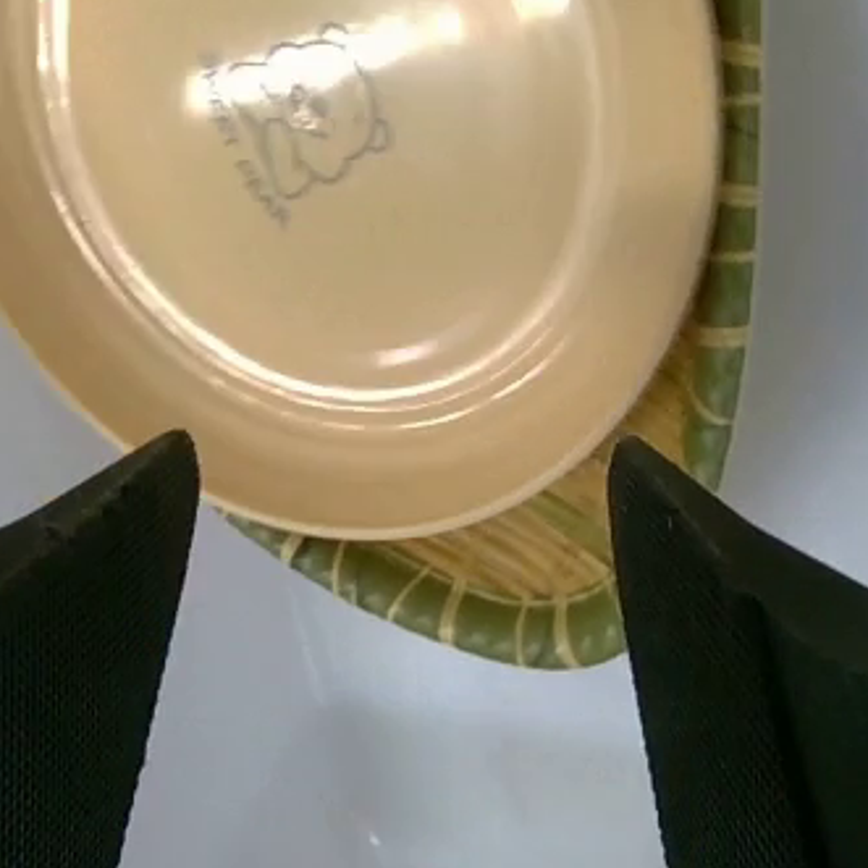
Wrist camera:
Question: If this photo were rotated a quarter turn anticlockwise, which part would the woven plate at <693, 381> end up in, top or bottom?
1. top 2. bottom
Answer: 1

Question: If a hook dragged the woven plate at <693, 381> horizontally until it reached the nearer side edge of the picture, would it move right or left?
1. left 2. right
Answer: 2

